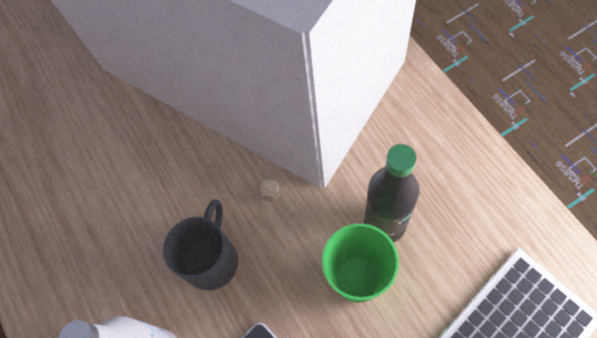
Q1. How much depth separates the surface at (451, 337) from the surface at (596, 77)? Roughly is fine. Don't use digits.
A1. one hundred eight centimetres

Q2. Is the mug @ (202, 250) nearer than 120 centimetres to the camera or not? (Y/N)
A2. Y

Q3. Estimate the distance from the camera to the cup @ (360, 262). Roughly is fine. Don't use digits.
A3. seventy-two centimetres

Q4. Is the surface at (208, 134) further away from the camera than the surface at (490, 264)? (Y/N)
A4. Y

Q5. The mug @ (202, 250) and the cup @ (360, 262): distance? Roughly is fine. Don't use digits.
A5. twenty-two centimetres

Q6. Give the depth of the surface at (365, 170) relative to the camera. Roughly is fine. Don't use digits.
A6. seventy-seven centimetres

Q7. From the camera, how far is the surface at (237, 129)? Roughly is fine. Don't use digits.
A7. seventy-five centimetres

